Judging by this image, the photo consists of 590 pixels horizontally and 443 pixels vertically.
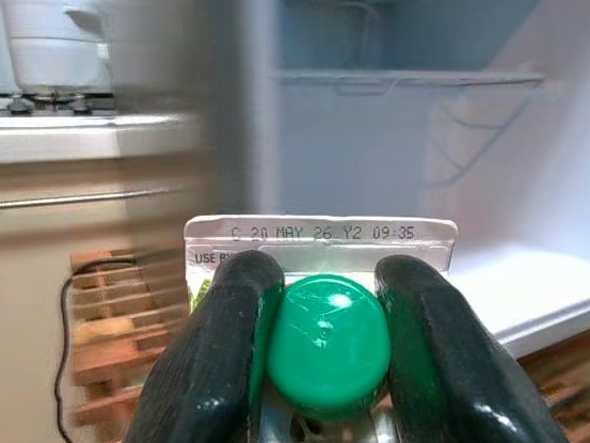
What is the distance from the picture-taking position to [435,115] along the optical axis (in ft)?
1.62

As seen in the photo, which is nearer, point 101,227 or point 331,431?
point 331,431

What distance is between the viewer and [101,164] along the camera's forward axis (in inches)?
22.45

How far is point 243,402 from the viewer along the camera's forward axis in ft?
0.19

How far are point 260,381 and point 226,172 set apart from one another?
0.555 ft

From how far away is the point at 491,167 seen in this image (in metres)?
0.52

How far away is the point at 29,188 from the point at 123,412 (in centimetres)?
34.2

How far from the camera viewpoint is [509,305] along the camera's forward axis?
1.197ft

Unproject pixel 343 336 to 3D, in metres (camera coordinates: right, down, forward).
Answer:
(0.009, 0.022, 0.084)

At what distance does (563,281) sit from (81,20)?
897 millimetres

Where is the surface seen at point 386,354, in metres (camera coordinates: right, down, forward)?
(0.018, 0.026, 0.083)

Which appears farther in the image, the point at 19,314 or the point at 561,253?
the point at 19,314

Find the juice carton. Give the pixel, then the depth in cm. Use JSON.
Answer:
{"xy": [320, 255], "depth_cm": 11.4}

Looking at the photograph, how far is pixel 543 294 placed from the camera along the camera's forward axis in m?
0.38

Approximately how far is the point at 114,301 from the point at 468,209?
1.404 feet

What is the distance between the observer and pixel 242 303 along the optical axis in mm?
72

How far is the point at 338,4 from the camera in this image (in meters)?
0.59

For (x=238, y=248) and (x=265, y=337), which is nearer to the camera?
(x=265, y=337)
